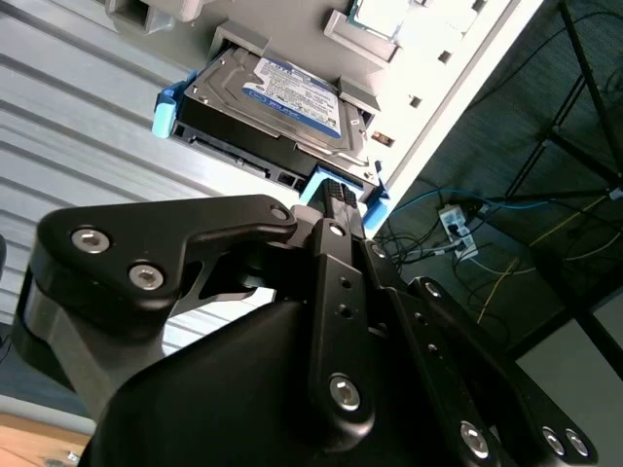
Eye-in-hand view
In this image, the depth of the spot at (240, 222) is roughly 4.0 in.
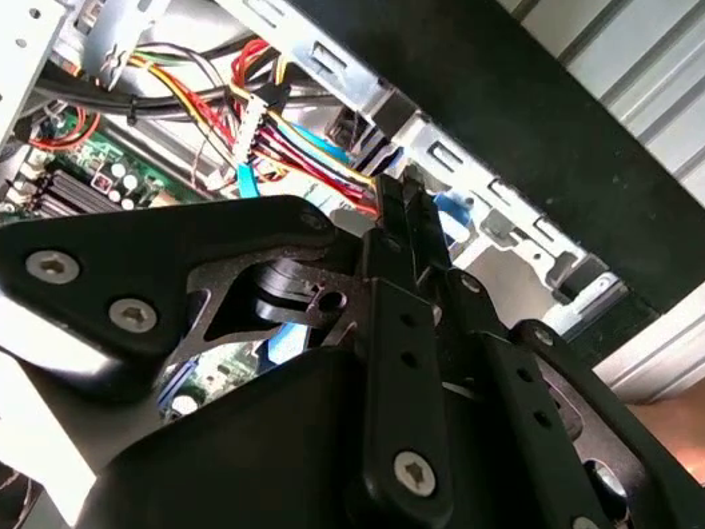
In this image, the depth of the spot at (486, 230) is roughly 7.6 in.
